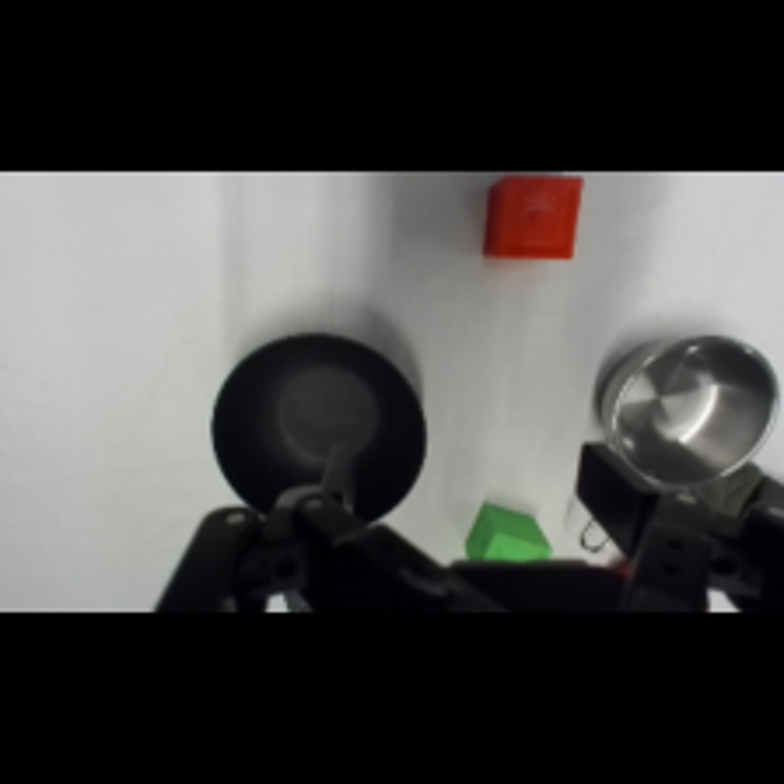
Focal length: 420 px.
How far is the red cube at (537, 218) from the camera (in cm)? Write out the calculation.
Real size ≈ 6.0 cm
Endpoints: (492, 216), (575, 221)
Apparent size = sqrt((575 - 492)^2 + (221 - 216)^2) = 83 px
Distance = focal length * real size / apparent size = 420 * 6.0 / 83 = 30.4 cm
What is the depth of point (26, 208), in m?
0.36
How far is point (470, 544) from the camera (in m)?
0.43
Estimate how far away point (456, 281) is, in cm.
37.1
